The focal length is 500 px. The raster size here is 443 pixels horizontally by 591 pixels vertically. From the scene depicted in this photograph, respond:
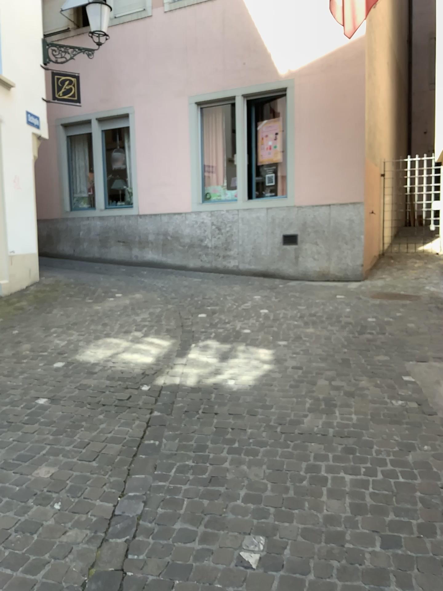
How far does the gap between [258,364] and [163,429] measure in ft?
4.33

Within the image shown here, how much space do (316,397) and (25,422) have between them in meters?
1.93

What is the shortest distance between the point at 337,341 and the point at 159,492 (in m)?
2.74

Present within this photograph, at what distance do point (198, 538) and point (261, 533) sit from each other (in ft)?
0.86

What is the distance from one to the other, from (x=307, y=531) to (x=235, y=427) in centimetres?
103

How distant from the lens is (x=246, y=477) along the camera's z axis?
249 cm

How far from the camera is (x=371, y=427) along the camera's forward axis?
296 cm

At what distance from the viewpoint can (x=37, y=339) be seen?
4.95 m

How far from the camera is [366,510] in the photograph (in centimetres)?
219

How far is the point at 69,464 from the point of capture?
266 centimetres

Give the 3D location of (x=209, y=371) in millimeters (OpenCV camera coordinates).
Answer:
(-102, 637, 4055)

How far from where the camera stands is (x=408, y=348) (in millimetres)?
4469

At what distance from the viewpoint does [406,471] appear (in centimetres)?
248

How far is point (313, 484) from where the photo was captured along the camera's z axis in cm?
240

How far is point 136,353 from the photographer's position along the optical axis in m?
4.53

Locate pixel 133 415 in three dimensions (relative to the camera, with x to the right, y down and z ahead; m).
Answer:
(-0.58, 0.80, 3.25)

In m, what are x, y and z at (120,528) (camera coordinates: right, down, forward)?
(-0.44, 1.02, 2.15)

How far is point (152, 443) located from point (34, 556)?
3.20 ft
